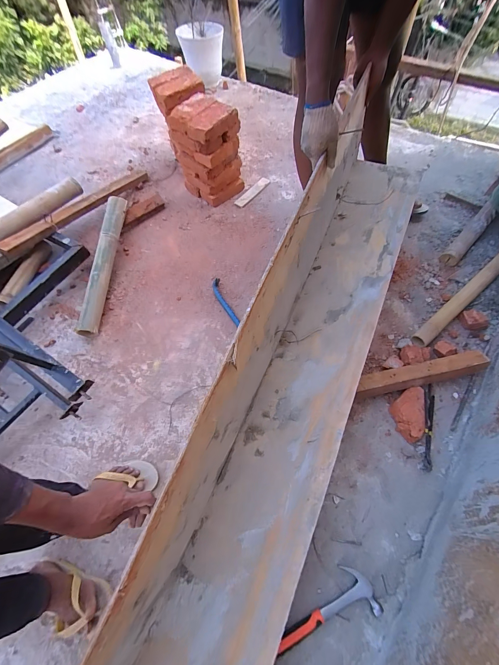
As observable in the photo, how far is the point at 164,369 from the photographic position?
3.170ft

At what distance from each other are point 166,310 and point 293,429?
2.159 ft

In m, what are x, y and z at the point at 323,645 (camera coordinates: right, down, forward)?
(0.170, 0.703, 0.623)

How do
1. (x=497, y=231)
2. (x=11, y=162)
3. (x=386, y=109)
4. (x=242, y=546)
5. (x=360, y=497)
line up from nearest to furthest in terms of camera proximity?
(x=242, y=546) → (x=360, y=497) → (x=497, y=231) → (x=386, y=109) → (x=11, y=162)

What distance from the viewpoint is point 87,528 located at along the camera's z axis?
16.09 inches

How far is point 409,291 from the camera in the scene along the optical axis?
1017mm

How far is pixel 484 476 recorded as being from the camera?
0.569 meters

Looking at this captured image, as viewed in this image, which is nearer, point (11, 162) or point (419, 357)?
point (419, 357)

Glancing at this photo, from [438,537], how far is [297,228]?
75.8cm

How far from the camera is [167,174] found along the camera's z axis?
1450mm

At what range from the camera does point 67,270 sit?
3.518 ft

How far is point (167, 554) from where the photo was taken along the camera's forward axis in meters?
0.517

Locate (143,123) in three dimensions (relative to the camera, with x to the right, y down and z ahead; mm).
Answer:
(-583, -1162, 1551)

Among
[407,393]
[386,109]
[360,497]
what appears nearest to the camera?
[360,497]

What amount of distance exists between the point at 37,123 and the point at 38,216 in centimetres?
84.6

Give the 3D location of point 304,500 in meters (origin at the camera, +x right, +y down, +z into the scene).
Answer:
(0.132, 0.391, 0.641)

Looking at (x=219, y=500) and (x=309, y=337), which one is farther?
(x=309, y=337)

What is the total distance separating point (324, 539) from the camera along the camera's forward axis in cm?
71.0

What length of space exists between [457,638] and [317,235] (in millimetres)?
883

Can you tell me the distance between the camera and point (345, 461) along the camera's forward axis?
783mm

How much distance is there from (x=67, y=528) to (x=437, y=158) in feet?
6.448

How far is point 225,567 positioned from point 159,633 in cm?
17.5

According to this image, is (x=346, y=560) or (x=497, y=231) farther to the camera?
(x=497, y=231)
